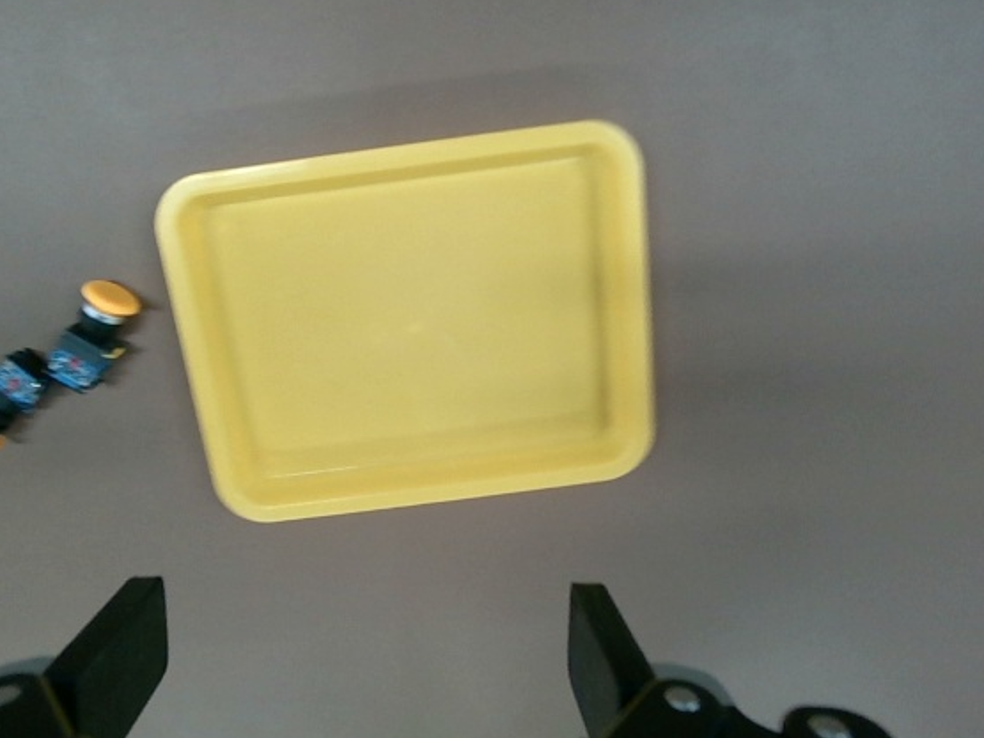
* **Image-frame vertical shift to point the fingers at the tray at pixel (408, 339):** up
* **camera depth of the tray:** 20.5 inches
